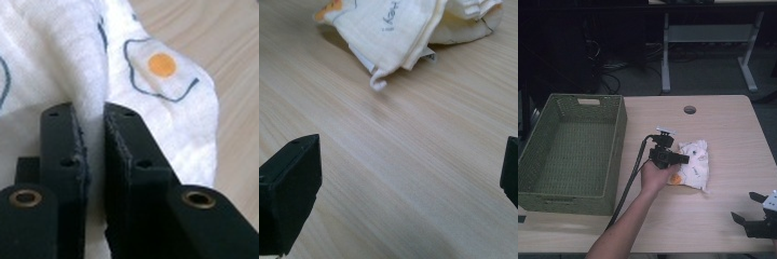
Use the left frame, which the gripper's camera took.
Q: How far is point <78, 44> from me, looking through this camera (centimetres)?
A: 9.9
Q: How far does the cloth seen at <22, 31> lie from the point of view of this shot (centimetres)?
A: 10.0
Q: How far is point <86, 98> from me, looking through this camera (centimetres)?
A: 9.8
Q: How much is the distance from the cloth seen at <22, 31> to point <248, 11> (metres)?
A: 0.281
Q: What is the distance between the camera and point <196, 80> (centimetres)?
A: 12.8
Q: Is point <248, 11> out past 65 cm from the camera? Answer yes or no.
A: no
